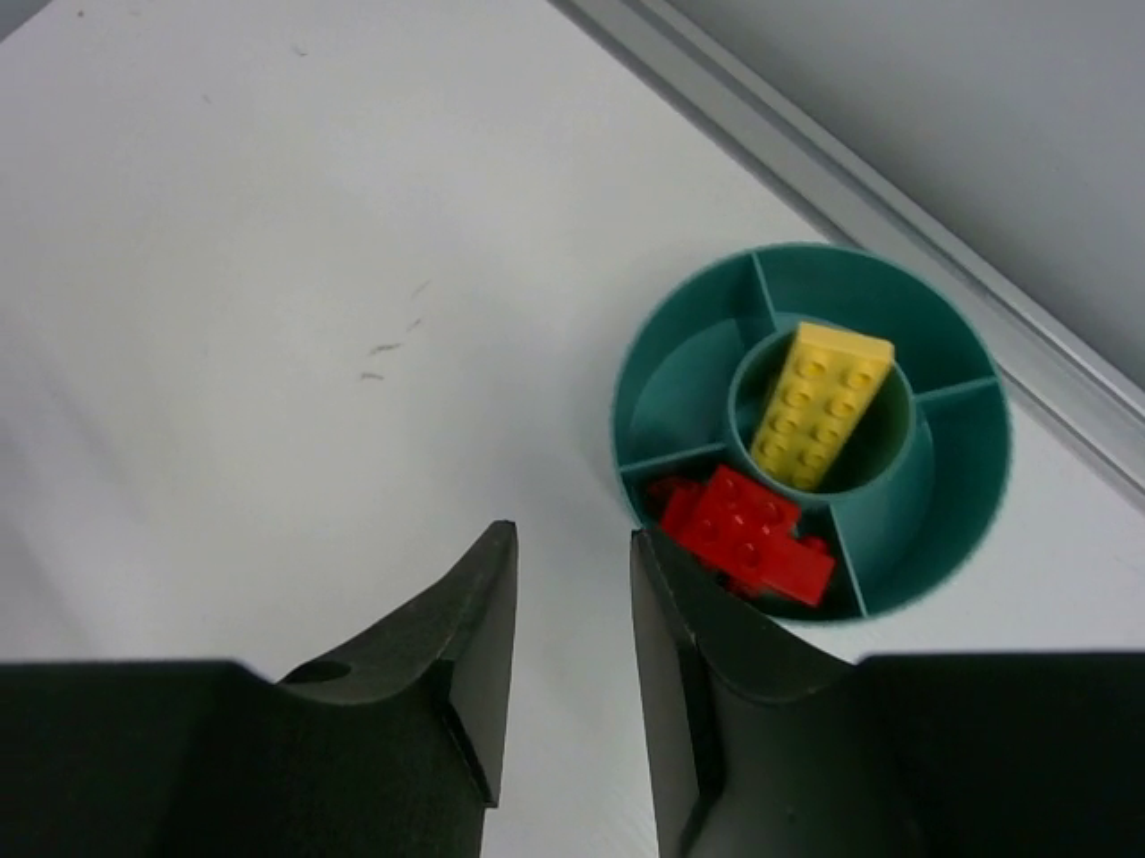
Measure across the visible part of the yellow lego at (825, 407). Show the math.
True span ≈ 3.2 cm
Endpoints: (775, 388), (857, 420)
Apparent span = √((857 - 775)² + (420 - 388)²) = 88 px
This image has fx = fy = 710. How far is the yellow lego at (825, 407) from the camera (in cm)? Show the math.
Depth = focal length · true span / apparent span = 710 · 3.2 / 88 = 25.8 cm
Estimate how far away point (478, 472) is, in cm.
36.8
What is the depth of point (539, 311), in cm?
38.4
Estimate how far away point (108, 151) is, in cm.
43.2
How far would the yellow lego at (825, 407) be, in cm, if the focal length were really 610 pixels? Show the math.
Depth = focal length · true span / apparent span = 610 · 3.2 / 88 = 22.2 cm
